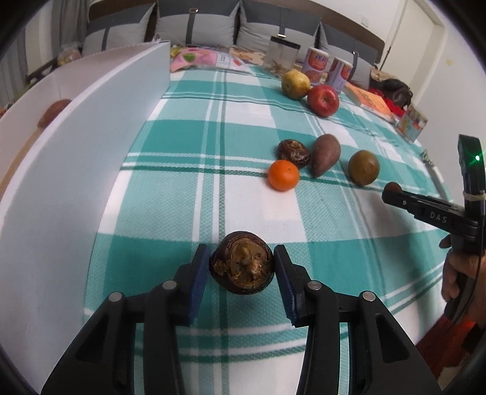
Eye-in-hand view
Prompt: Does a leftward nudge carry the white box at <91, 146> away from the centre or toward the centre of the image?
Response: Away from the centre

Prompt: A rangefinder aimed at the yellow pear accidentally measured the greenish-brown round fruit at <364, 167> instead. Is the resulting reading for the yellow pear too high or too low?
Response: Too low

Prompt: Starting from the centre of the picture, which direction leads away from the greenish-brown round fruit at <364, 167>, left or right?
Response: Left

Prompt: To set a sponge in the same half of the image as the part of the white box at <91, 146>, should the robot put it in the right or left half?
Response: Left

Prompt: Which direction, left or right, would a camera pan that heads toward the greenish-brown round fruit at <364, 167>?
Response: Right

